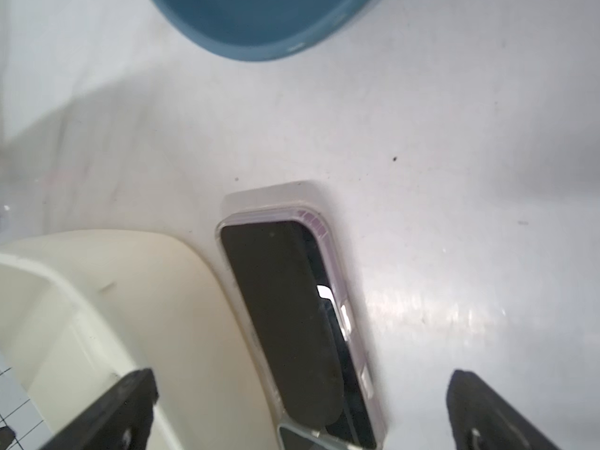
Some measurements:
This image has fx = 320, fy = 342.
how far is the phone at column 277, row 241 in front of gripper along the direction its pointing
8.1 cm.
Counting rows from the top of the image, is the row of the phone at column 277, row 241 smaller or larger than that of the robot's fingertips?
The row number is smaller for the phone at column 277, row 241.
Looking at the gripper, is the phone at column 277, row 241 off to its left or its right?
Left, I think.
